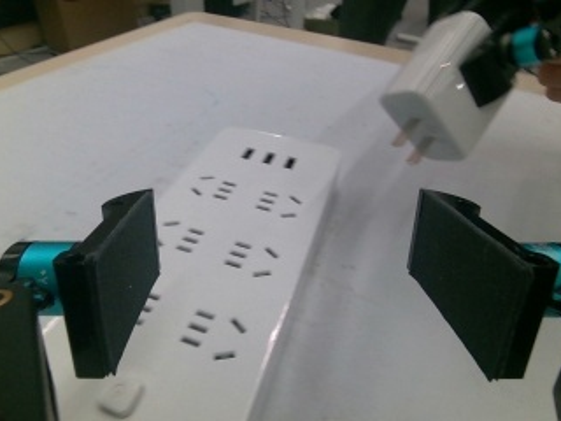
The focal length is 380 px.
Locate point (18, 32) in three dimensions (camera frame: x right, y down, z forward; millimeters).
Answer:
(-1558, -1059, 2127)

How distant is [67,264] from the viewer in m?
0.067

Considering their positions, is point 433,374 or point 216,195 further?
point 216,195

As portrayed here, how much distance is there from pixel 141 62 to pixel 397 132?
11.88 inches

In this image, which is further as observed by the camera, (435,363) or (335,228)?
(335,228)

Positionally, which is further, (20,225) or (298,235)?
(20,225)

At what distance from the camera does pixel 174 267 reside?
171 mm

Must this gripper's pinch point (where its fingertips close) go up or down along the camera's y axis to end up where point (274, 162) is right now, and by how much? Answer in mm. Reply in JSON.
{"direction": "up", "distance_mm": 38}

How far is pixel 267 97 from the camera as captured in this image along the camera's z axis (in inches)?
15.00

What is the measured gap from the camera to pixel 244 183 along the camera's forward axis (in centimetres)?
22.3

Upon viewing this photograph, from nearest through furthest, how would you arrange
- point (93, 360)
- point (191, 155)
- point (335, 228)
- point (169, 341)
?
point (93, 360) → point (169, 341) → point (335, 228) → point (191, 155)

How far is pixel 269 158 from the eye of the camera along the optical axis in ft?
0.799

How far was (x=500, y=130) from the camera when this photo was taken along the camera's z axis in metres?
0.358

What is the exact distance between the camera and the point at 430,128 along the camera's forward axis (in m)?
0.179

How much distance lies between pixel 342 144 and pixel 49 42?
263.1 centimetres

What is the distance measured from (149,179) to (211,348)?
0.525 ft

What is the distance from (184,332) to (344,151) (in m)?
0.212

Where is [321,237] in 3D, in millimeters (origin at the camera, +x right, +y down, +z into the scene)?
(24, 16, 233)

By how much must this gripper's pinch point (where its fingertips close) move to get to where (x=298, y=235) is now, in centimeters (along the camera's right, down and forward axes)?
(0.8, 0.5, 8.0)

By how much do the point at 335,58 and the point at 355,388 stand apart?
0.412 meters

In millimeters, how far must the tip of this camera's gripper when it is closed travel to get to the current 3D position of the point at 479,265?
51

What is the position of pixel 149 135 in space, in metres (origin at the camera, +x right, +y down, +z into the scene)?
(-0.110, -0.063, 0.312)

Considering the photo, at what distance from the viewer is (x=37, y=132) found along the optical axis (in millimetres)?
305

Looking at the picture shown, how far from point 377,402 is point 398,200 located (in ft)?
0.470

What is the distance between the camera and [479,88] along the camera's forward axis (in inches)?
6.79

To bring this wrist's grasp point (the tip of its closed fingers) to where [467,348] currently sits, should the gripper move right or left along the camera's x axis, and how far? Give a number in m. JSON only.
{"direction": "right", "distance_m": 0.041}

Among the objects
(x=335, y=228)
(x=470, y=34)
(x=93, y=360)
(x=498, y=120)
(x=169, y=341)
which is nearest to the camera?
(x=93, y=360)
